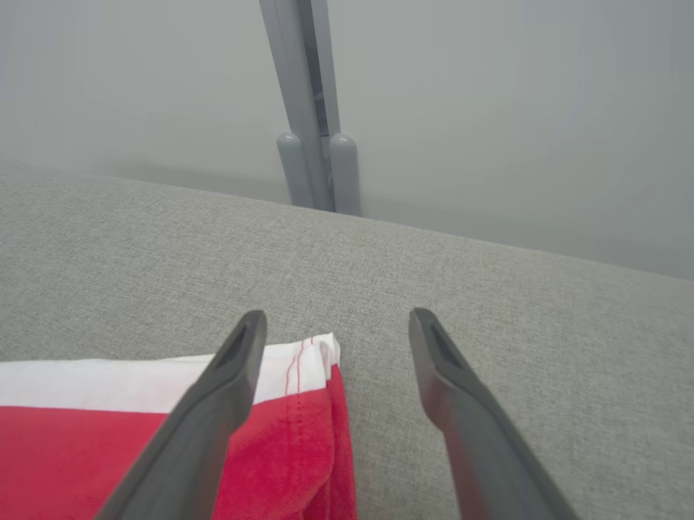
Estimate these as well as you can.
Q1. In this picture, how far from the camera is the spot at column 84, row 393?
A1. Roughly 14.5cm.

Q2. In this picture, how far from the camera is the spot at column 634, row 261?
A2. Roughly 47.4cm.

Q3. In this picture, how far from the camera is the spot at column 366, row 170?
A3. Roughly 50.7cm.

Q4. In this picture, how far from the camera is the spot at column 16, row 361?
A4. Roughly 17.1cm.

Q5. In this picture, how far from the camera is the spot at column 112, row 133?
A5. Roughly 59.3cm.

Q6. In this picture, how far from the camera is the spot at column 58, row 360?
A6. Roughly 17.5cm.

